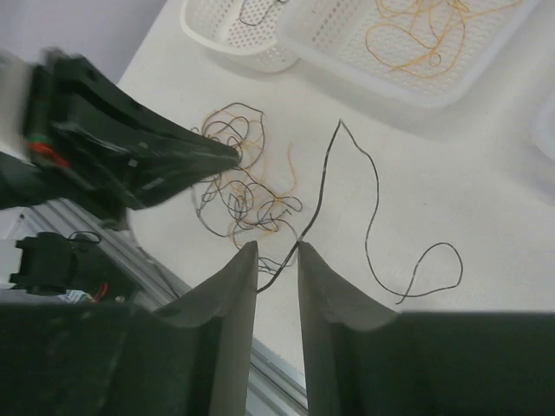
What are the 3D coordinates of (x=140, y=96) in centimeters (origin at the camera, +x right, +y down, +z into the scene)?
(-28.2, -23.7, 68.8)

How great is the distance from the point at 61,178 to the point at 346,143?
0.365 metres

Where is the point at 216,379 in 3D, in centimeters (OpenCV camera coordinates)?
(-1.1, 3.0, 6.1)

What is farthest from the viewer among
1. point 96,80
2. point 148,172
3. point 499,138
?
point 499,138

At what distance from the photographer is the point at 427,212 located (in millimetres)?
409

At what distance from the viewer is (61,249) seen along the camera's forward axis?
50.5cm

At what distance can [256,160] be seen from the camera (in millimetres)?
530

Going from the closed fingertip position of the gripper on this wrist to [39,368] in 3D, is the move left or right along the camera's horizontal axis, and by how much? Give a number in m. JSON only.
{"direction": "left", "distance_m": 0.021}

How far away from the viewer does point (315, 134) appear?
19.66 inches

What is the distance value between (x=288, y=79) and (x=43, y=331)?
56.3 cm

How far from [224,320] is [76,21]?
0.837 m

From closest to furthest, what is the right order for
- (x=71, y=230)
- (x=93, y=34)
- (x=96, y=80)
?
(x=96, y=80) → (x=71, y=230) → (x=93, y=34)

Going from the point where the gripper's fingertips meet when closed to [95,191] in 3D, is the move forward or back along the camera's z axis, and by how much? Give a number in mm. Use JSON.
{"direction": "forward", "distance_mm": 68}

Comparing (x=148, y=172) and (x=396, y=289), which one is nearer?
(x=148, y=172)

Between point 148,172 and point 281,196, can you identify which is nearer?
point 148,172

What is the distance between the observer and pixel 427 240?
1.316ft

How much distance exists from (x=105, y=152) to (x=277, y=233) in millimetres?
308

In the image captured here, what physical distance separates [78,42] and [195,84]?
293 millimetres

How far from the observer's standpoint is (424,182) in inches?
16.51

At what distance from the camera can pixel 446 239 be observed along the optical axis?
0.393m

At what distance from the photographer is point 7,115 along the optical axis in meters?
0.170

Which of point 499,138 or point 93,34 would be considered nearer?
point 499,138

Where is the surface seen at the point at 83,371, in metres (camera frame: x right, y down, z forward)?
(-0.018, 0.014, 0.030)

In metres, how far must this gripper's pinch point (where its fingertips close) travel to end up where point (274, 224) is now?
0.339

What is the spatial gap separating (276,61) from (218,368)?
1.717ft

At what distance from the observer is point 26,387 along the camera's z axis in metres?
0.030

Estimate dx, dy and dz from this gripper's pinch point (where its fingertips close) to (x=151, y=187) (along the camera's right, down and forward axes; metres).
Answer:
(-0.090, -0.035, 0.093)
